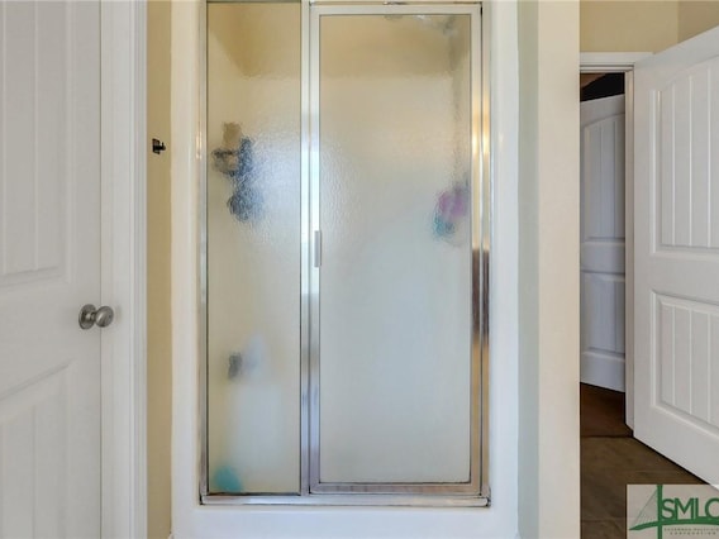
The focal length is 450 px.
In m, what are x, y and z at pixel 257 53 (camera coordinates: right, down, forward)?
(-0.36, -0.76, 1.57)

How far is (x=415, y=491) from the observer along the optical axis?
1.59 metres

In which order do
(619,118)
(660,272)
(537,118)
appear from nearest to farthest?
(537,118) < (660,272) < (619,118)

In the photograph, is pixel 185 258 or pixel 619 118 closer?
pixel 185 258

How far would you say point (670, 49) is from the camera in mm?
2070

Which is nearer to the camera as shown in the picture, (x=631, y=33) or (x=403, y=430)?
(x=403, y=430)

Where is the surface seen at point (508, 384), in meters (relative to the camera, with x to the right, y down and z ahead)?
(0.51, 0.40, 1.55)

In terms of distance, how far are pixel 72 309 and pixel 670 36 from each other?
119 inches

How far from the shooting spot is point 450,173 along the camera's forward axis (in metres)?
1.58

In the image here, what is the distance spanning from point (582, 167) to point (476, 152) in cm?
189

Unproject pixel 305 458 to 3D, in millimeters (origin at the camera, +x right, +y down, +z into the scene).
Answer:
(-193, 678, 1594)

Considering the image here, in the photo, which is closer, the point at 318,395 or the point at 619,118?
the point at 318,395

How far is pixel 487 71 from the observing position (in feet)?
5.11

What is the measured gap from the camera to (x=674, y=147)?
2043mm

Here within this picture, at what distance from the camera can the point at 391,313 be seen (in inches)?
63.0

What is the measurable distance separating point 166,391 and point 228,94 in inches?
41.2

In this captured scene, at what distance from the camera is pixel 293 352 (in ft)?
5.24

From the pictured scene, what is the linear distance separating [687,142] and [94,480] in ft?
8.32

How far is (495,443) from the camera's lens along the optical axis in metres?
1.56

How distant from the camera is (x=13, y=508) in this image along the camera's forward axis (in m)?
0.90

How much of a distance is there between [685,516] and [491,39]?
1.88m

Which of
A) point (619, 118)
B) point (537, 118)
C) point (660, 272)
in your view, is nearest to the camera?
point (537, 118)

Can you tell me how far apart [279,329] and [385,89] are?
933 mm
